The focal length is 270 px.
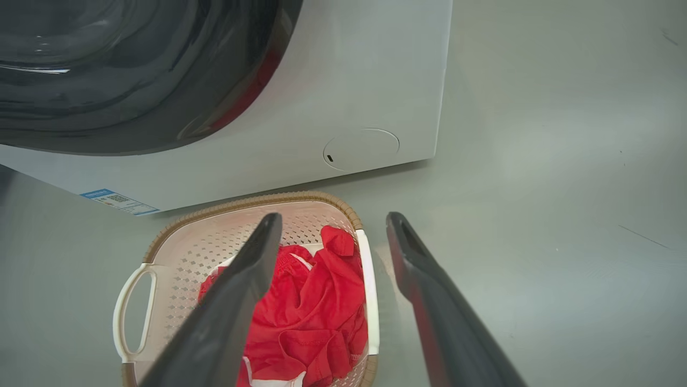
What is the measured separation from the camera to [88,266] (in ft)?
2.008

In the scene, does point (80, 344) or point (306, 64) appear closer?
point (306, 64)

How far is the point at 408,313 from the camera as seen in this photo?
361 millimetres

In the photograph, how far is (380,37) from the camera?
0.243 meters

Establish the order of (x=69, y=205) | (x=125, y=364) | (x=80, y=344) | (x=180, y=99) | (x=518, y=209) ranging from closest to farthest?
(x=180, y=99)
(x=125, y=364)
(x=518, y=209)
(x=80, y=344)
(x=69, y=205)

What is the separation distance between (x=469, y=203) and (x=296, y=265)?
0.270 metres

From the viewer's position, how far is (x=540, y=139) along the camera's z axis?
0.403 metres

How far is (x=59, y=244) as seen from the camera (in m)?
0.682

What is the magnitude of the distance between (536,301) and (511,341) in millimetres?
60

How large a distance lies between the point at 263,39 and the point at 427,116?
0.710ft

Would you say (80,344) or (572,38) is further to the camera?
(80,344)

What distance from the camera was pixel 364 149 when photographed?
38.9cm

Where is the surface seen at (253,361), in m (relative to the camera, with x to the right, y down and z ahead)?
(-0.123, 0.200, 0.356)

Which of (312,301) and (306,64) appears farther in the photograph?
(312,301)

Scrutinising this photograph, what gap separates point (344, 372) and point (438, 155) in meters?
0.350

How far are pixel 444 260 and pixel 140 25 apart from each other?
1.348 feet

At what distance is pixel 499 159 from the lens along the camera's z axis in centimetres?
41.0

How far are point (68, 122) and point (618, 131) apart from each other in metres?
0.703

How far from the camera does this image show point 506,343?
1.037ft

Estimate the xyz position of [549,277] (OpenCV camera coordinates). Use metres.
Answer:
(0.262, 0.081, 0.332)

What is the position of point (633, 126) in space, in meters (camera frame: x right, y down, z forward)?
(0.429, -0.130, 0.372)

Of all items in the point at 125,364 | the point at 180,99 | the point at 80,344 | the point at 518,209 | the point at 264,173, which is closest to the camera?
the point at 180,99

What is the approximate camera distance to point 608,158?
365 millimetres
